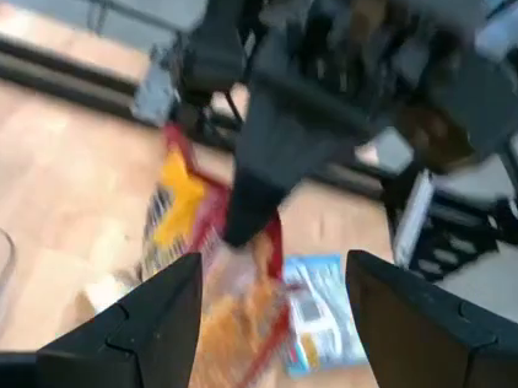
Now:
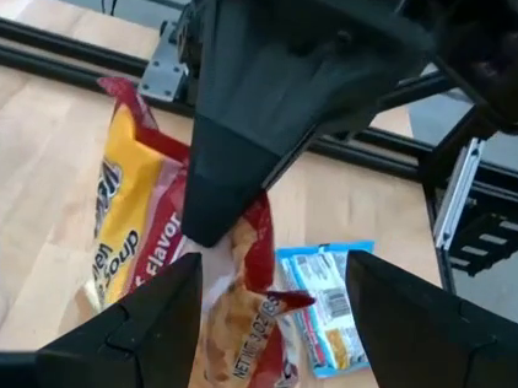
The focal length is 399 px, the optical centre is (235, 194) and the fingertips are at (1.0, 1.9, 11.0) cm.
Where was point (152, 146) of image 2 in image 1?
[202, 178]
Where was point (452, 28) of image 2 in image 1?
[405, 109]
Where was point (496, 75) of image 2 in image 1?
[427, 140]
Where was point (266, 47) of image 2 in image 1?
[283, 116]
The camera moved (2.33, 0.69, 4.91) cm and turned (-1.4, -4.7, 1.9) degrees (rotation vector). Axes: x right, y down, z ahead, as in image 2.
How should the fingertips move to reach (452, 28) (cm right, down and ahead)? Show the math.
Match in image 1: (405, 109)
Lens distortion: small
Corrected for the turn = (405, 109) rotated by (1.4, 4.7, -1.9) degrees = (443, 89)
Parallax in y = 89 - 28 = 61 px
Pixels from centre = 89 - 194 = -105 px
Depth = (focal length * move down - pixels from centre * move ahead) / parallax = (399 * 0.69 - (-105) * 4.91) / 61 = (275.31 - (-515.55)) / 61 = 790.86 / 61 = 13.0 cm
Right of the camera ≈ 7.2 cm
Down from the camera ≈ -5.5 cm
Offset = (right, down, depth) - fingertips = (7.2, -5.5, 13.0) - (1.0, 1.9, 11.0) = (6.2, -7.4, 2.0) cm
Would the fingertips close on that exact spot? no
